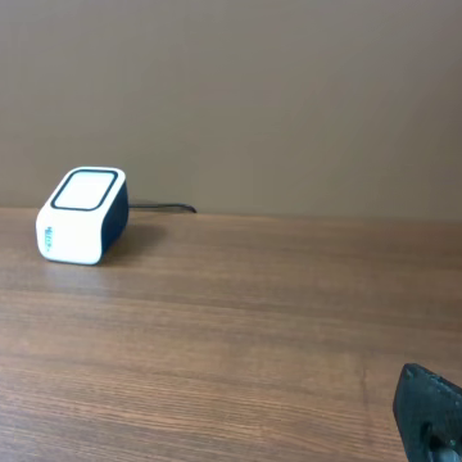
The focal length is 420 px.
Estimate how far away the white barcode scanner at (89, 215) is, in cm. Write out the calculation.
Physical size ≈ 11.2 cm
Edges: (37, 215), (127, 215)
Size in the image = 127 − 37 = 90 px
Distance from the camera = focal length × physical size / size in the image = 420 × 11.2 / 90 = 52.3 cm
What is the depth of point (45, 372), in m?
0.35
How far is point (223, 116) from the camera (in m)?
0.57
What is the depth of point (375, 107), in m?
0.53
